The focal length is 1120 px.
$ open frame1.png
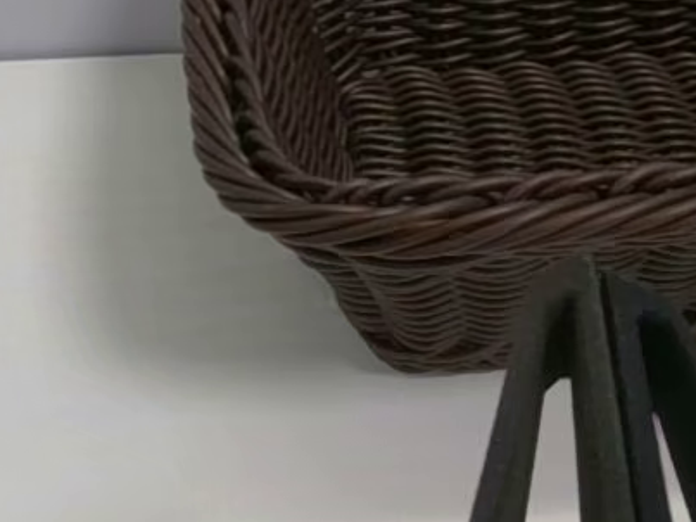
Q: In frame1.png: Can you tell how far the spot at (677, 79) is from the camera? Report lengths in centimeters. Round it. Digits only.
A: 40
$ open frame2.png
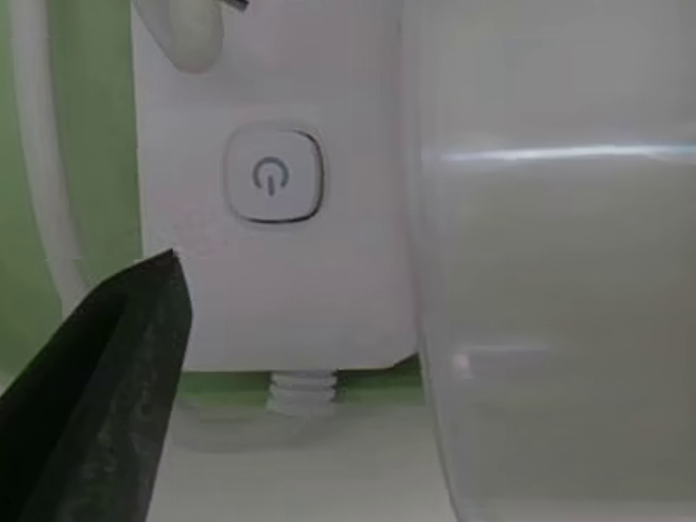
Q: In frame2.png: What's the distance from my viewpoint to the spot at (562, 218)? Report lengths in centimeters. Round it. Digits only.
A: 11
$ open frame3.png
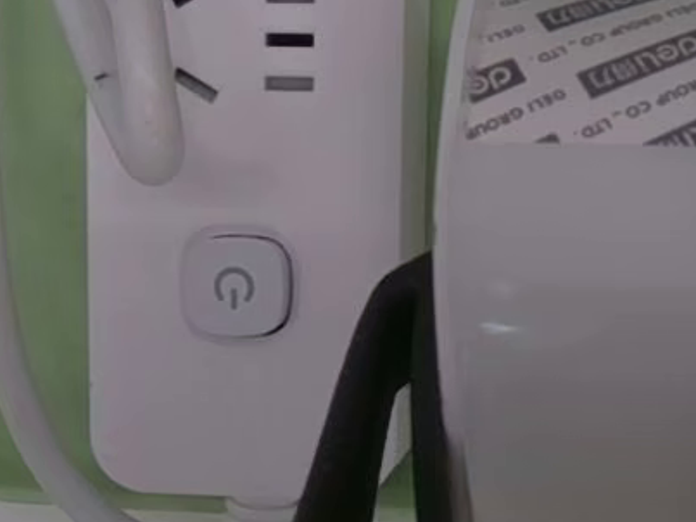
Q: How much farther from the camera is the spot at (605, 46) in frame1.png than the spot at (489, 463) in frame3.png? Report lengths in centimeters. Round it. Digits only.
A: 28
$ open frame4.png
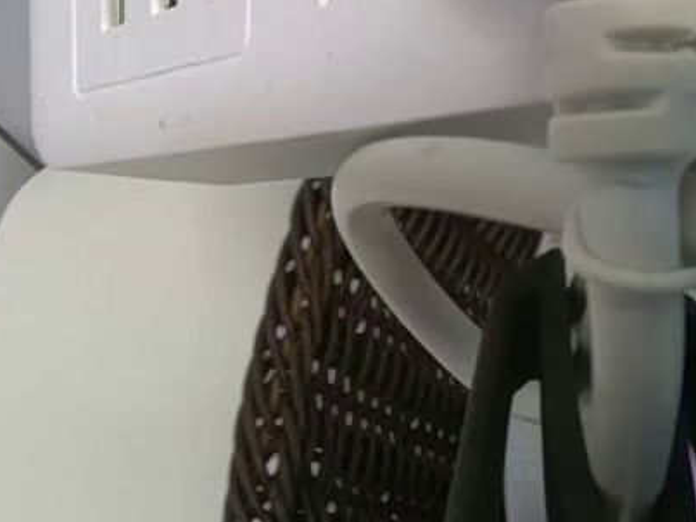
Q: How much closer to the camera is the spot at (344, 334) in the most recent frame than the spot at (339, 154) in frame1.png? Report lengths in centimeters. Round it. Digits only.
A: 9
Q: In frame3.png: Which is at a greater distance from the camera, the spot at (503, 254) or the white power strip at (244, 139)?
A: white power strip at (244, 139)
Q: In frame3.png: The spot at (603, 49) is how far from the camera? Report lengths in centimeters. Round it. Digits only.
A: 14
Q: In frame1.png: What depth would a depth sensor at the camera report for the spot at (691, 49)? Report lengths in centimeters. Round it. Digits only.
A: 41
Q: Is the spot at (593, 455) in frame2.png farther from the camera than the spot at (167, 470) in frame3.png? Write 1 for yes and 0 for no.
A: 0
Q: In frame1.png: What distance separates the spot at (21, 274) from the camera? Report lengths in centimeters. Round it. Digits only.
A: 37
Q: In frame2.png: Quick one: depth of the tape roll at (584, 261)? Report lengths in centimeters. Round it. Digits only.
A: 11
